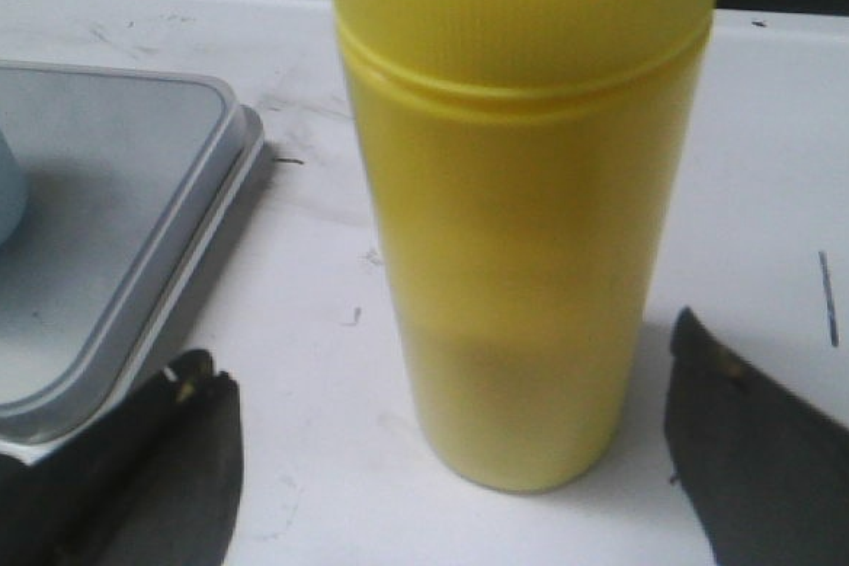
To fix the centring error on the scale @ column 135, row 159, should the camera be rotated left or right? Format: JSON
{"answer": "left"}

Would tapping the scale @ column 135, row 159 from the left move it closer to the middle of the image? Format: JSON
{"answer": "yes"}

